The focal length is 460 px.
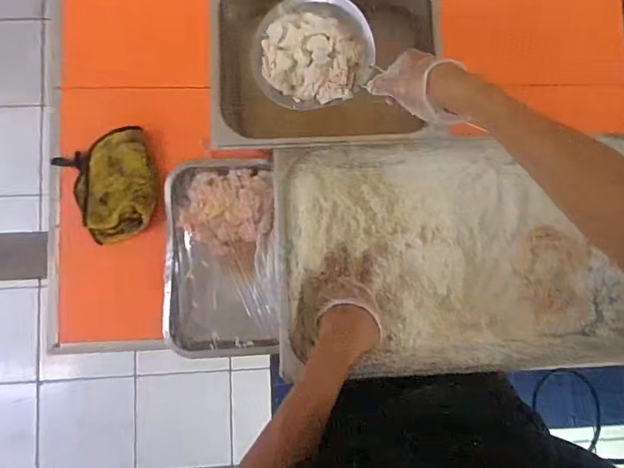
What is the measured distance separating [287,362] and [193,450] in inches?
46.48

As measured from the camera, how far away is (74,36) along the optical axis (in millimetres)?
792

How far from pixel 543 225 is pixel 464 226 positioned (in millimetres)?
129

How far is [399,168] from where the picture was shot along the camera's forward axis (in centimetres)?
74.1

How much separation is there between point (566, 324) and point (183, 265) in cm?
61.6

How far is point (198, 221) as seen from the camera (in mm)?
763

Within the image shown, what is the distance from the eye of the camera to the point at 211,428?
63.58 inches

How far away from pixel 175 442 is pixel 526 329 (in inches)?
51.64

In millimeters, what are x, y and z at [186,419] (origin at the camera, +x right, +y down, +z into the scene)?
(-397, 610, 1632)

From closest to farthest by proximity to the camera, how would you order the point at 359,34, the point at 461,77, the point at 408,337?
the point at 461,77 → the point at 359,34 → the point at 408,337

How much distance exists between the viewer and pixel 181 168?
0.76 m

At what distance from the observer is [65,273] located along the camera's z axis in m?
0.81

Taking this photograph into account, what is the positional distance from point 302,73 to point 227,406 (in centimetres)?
128.7

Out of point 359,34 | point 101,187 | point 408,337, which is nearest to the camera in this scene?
point 359,34

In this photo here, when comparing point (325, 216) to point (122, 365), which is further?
point (122, 365)

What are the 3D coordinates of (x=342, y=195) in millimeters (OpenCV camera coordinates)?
(54, -63, 750)

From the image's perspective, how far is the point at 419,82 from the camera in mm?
512

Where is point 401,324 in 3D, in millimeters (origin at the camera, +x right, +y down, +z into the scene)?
(143, 141, 717)

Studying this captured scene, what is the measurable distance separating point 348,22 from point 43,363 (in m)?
1.57

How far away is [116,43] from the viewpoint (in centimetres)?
81.5

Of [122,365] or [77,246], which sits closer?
[77,246]

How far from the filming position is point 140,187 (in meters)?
0.79

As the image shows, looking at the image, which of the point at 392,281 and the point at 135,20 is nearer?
the point at 392,281
